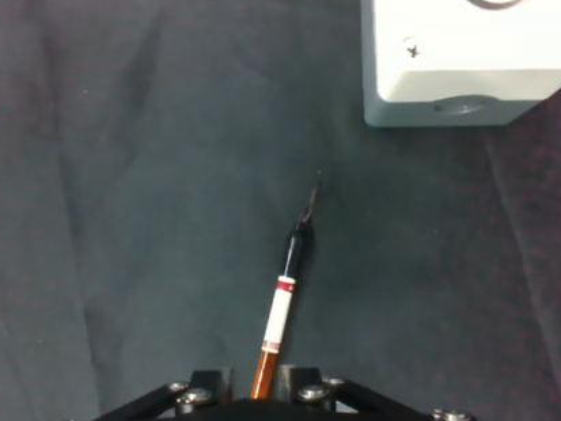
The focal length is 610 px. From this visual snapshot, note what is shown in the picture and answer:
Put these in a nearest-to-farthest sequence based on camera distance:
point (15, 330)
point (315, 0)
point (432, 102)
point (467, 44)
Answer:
point (467, 44)
point (432, 102)
point (15, 330)
point (315, 0)

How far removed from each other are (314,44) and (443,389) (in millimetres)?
183

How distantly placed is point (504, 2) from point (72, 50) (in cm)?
21.0

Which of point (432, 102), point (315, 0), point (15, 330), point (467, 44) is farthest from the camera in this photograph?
point (315, 0)

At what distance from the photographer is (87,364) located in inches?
11.56

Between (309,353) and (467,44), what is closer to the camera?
(467,44)

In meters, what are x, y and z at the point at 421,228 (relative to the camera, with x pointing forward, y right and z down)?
(0.306, 0.070, 0.009)

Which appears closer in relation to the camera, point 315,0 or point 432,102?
point 432,102

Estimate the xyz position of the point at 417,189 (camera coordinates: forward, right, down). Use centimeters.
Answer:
(30.9, 6.9, -1.1)

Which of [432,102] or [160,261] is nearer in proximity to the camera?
[432,102]

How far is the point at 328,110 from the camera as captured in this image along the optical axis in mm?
314

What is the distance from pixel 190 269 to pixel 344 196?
0.09 m

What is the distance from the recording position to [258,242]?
30.4 cm

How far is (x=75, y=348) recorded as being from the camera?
295mm

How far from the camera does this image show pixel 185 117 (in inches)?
12.30

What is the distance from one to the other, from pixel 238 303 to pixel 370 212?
79mm

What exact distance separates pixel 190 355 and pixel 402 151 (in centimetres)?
14.6

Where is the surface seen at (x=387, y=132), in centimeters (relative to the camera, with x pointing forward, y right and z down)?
(31.3, 5.5, -4.0)

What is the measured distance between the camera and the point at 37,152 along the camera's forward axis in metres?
0.31

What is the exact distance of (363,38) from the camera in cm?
31.2

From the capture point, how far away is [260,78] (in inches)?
12.45

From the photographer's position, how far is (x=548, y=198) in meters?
0.31

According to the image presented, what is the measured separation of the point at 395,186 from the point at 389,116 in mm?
37
